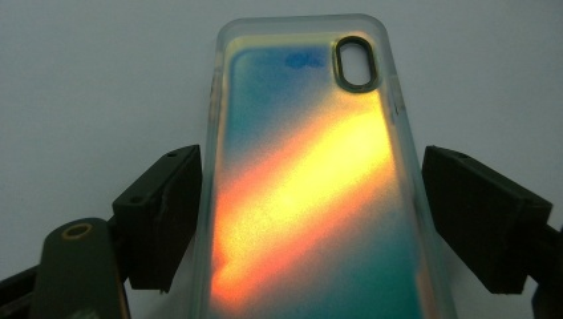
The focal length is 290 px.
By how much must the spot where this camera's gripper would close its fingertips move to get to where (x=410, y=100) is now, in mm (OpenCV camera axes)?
(43, -26, 6)

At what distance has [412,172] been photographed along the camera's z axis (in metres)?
0.09

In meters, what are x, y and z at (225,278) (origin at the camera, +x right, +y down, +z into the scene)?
(-0.015, 0.032, 0.077)

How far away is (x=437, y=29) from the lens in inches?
5.58

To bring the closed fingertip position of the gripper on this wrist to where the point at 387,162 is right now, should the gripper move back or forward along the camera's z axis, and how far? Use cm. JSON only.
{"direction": "back", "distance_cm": 2.1}

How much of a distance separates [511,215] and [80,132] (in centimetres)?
14.3

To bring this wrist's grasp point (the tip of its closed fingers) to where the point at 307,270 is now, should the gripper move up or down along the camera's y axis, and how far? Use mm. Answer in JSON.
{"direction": "down", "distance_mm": 28}

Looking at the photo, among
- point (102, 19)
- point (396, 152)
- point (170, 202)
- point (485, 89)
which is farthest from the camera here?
point (102, 19)

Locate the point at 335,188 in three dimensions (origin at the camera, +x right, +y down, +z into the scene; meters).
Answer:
(0.016, 0.009, 0.088)

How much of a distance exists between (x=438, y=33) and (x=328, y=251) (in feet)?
0.41

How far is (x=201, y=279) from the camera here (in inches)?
3.01

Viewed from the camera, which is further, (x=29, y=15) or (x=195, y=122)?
(x=29, y=15)

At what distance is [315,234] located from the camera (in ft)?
0.27

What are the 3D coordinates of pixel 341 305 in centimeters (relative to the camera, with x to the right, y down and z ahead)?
(1.6, 3.8, 7.5)

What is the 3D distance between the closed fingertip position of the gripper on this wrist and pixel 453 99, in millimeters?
70

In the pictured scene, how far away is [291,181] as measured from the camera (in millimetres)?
89

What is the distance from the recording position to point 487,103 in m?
0.12

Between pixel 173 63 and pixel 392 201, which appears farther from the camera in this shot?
pixel 173 63

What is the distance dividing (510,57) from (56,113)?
20.3 centimetres

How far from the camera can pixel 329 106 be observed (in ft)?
0.33

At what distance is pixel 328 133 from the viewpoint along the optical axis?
0.10m

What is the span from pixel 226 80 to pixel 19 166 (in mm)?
85

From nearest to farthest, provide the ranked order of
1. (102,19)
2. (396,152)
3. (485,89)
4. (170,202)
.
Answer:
(170,202) < (396,152) < (485,89) < (102,19)

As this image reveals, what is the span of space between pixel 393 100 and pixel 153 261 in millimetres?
89

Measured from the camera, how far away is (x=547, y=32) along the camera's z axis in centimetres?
14.0

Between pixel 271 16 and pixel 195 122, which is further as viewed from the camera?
pixel 271 16

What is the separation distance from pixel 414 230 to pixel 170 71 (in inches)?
4.61
